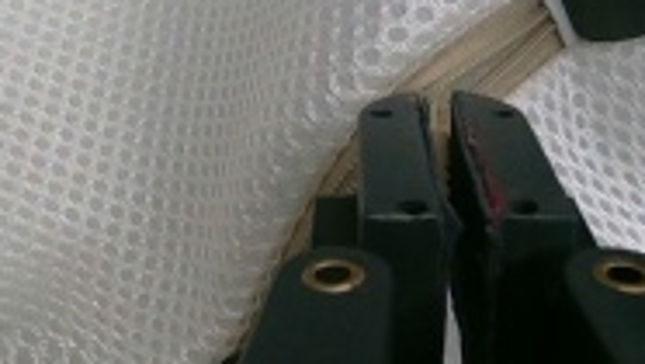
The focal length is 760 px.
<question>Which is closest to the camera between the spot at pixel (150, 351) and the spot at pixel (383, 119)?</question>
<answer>spot at pixel (383, 119)</answer>
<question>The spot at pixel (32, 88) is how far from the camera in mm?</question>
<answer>167</answer>
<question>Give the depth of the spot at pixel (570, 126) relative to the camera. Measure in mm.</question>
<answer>142</answer>
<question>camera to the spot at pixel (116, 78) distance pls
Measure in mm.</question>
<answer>173</answer>
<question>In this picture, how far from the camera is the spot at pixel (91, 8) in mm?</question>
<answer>178</answer>
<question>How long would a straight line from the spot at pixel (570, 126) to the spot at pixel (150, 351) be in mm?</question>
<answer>86</answer>
